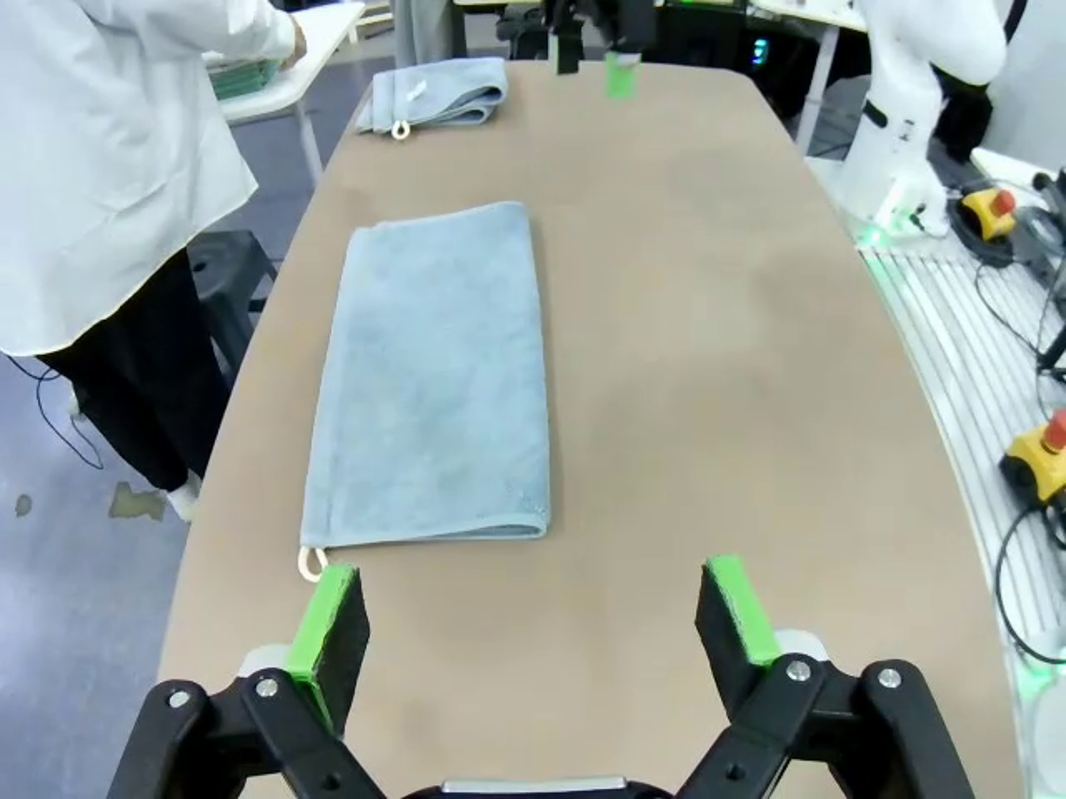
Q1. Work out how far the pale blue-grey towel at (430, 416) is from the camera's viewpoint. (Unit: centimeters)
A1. 44.8 centimeters

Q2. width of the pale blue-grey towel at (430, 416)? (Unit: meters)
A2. 0.180 meters

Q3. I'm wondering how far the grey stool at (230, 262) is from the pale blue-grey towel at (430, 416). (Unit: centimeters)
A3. 110.4 centimeters

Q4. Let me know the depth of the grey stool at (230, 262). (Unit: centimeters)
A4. 127.9 centimeters

